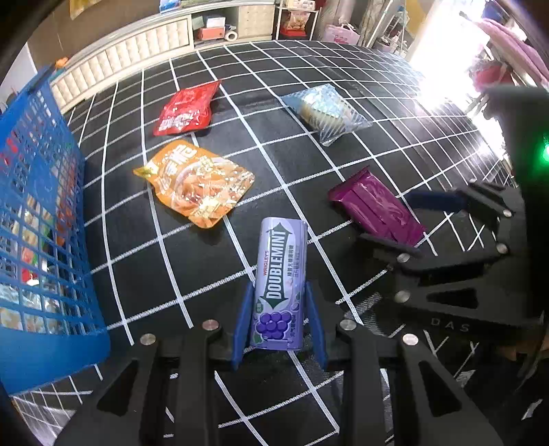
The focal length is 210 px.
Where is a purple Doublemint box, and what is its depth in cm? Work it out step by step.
Pixel: (277, 316)
Opposite edges: (255, 282), (304, 285)
Span in the image = √((304 − 255)² + (285 − 282)²) = 49 px
Physical span ≈ 2.5 cm
Depth = focal length × physical span ÷ span in the image = 210 × 2.5 ÷ 49 = 10.7 cm
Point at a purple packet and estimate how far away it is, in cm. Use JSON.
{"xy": [364, 197], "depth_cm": 14.5}
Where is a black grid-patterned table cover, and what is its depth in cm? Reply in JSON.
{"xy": [163, 273], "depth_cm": 11.8}
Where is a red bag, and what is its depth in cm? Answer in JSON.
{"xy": [187, 112], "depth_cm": 16.4}
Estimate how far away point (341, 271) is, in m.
0.131
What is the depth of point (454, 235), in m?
0.154
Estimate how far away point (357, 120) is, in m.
0.171
